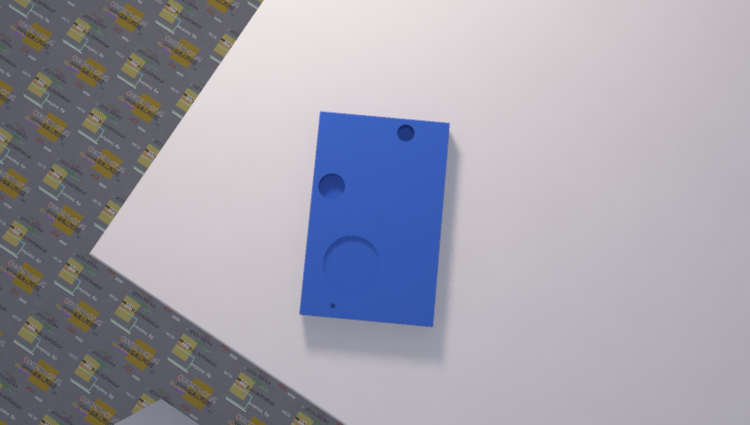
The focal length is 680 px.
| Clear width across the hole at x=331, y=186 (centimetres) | 2.5 cm |
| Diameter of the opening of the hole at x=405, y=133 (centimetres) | 1.6 cm |
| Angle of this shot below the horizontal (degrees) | 84° |
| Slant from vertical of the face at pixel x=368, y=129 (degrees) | 90° |
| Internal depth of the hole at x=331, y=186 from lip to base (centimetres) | 1.0 cm |
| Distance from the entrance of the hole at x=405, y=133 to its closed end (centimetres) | 1.3 cm |
